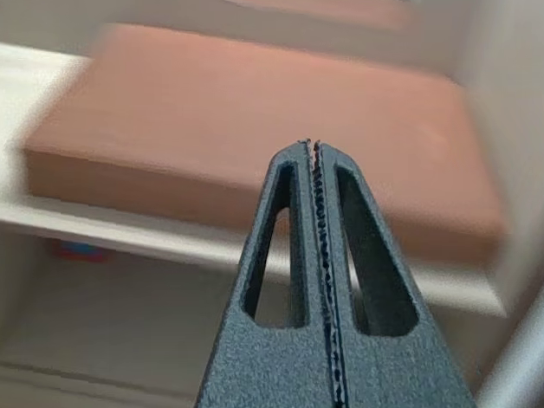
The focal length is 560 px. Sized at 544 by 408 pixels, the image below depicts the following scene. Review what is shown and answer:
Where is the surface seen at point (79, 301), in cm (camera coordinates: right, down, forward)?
(-38.0, 19.2, 110.8)

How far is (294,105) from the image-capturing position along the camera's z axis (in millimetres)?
929

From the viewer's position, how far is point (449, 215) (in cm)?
77.7

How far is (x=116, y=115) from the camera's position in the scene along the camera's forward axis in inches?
32.87

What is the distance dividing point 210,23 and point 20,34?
15.46 inches

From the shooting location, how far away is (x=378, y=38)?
1076 mm

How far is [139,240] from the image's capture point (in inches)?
30.65

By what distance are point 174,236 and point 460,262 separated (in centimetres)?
40.7

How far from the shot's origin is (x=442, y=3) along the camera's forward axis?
3.367 ft

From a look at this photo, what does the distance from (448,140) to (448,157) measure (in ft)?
0.159

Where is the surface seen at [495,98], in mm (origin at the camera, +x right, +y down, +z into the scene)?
(363, -172, 919)

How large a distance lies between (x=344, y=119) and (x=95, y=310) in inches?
23.84

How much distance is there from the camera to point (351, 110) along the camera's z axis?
3.090 feet

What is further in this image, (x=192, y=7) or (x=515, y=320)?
(x=192, y=7)

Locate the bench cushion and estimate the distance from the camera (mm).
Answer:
[262,135], 849 mm

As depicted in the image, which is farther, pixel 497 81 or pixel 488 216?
pixel 497 81

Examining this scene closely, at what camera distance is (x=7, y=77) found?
1042 mm

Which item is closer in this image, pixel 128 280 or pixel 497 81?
pixel 497 81
